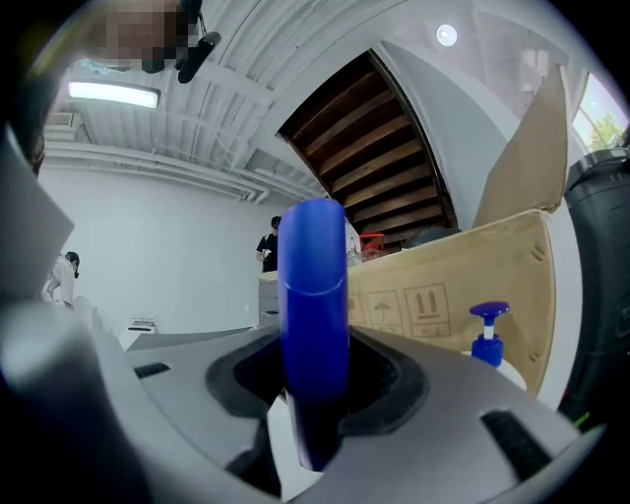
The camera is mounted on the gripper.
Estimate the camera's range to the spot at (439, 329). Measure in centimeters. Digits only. 13.7
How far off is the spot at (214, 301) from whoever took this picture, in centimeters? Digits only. 186.7
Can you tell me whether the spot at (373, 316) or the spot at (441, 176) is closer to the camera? spot at (373, 316)
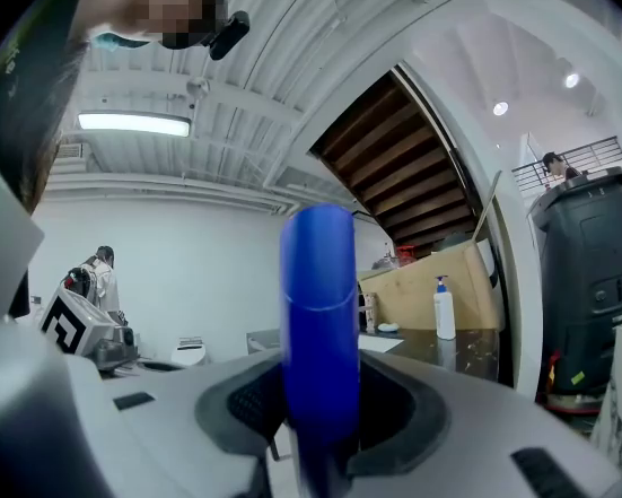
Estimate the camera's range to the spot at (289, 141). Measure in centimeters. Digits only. 176.5
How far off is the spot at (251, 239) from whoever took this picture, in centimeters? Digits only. 279.4
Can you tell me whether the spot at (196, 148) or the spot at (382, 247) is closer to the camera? spot at (196, 148)
